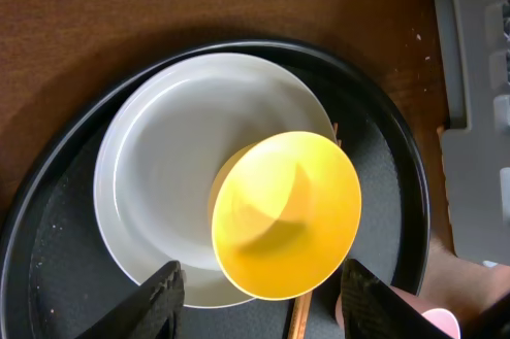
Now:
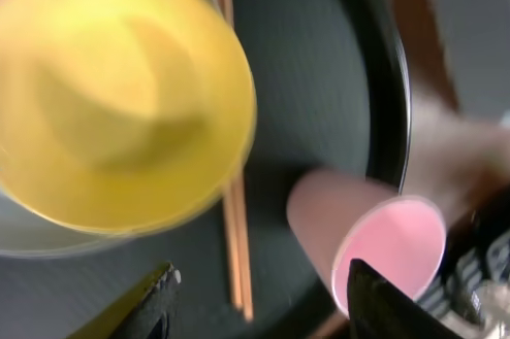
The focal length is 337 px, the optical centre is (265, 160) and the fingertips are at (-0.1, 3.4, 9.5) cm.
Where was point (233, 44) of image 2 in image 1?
[350, 174]
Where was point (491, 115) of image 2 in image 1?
[477, 259]
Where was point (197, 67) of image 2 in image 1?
[312, 192]
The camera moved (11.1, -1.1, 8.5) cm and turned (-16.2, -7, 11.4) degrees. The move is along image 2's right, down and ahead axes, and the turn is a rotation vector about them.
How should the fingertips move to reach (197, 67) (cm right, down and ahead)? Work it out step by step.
Same point in image 1: (312, 192)
Lens distortion: small
With the camera's turn undone = (312, 192) rotated by (16.2, 7, -11.4) degrees = (352, 81)
Disparity in x = 352 - 197 = 155 px
Pixels from centre = 352 - 265 = 87 px
Depth = (focal length * move right - pixels from centre * move ahead) / disparity = (337 * 11.1 - 87 * 8.5) / 155 = (3740.7 - 739.5) / 155 = 3001.2 / 155 = 19.4 cm
Right of the camera = (x - centre x) * depth / focal length = (197 - 265) * 19.4 / 337 = -3.9 cm
Down from the camera = (y - centre y) * depth / focal length = (67 - 160) * 19.4 / 337 = -5.4 cm
Offset = (right, down, depth) - fingertips = (-3.9, -5.4, 19.4) - (-0.1, 3.4, 9.5) = (-3.8, -8.8, 9.9) cm
Would the fingertips close on that exact spot? no
